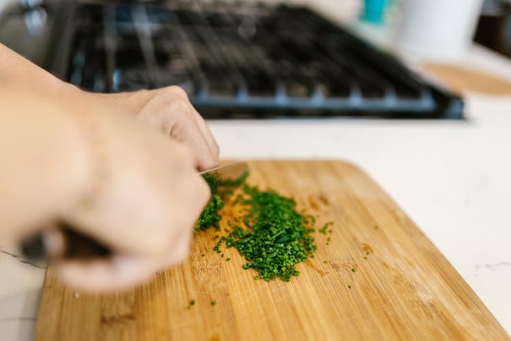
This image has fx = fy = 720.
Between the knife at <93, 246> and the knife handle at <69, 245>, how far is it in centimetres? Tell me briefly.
They're about 1.8 cm apart.
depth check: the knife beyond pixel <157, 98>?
No
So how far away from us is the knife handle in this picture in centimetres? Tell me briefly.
Its depth is about 55.1 cm.
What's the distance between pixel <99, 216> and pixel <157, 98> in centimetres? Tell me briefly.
30.7 cm
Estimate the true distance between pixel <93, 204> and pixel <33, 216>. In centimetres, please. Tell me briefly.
Estimated: 4.3 cm.
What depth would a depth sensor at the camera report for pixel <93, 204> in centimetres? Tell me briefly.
It's about 51.1 cm away.
